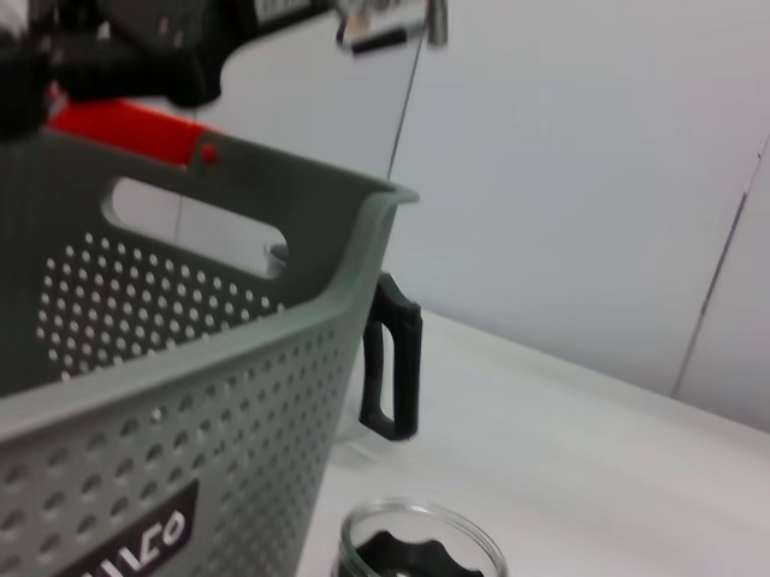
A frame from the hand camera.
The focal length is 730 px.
- Let me know the length of the black handle @ [394, 311].
(A) 50 millimetres
(B) 24 millimetres
(C) 105 millimetres
- C
- What is the depth value of the black handle @ [394, 311]?
(A) 1922 millimetres
(B) 472 millimetres
(C) 952 millimetres
- B
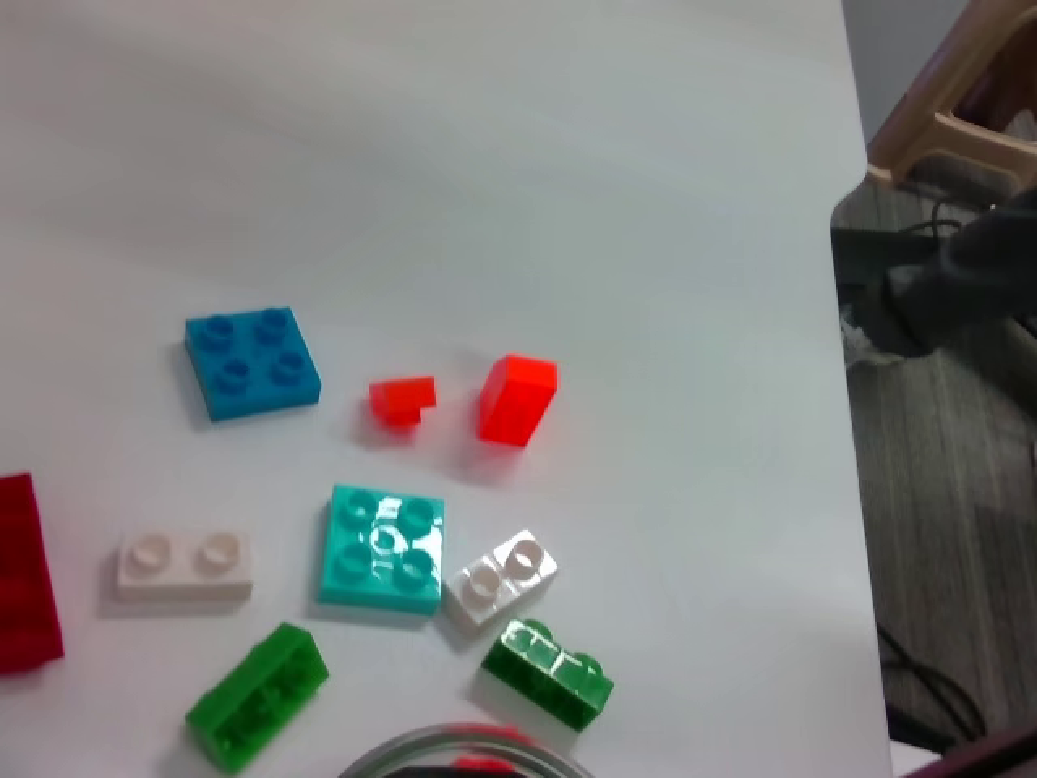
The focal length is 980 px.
- What is the depth value of the green block @ [250, 705]?
(A) 225 millimetres
(B) 376 millimetres
- A
